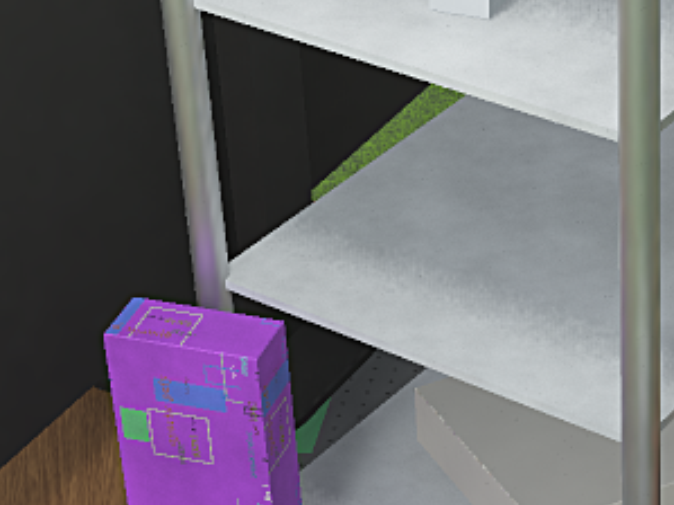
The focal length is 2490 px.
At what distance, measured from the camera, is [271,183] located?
1.613 meters

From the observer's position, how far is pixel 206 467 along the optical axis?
1418mm

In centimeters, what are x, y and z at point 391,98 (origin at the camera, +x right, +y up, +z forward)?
(3.9, 11.1, 178.4)

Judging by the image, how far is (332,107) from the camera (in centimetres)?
171.4

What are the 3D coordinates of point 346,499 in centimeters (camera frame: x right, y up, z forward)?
(0.6, -15.2, 153.6)

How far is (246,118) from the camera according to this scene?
1.582 metres

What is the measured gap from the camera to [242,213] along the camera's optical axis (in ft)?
5.337

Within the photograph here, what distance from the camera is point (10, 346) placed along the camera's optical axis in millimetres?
1453

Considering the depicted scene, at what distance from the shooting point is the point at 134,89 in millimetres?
1501

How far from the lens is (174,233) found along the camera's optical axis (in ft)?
5.174

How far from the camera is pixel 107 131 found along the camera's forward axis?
1.487m

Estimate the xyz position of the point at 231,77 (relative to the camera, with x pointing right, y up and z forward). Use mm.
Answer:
(-66, 110, 1572)
